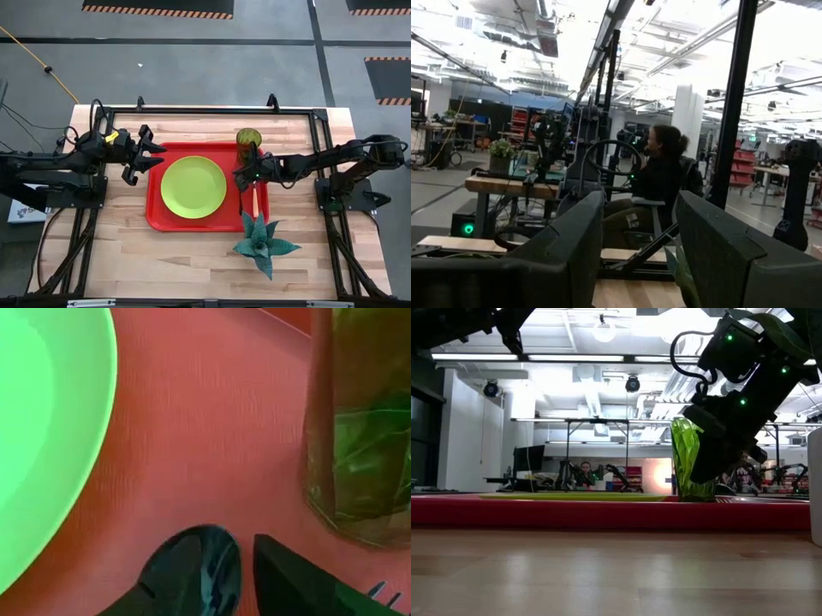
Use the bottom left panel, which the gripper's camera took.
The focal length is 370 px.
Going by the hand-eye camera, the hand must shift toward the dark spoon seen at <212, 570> down.
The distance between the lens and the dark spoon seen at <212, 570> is 14 cm.
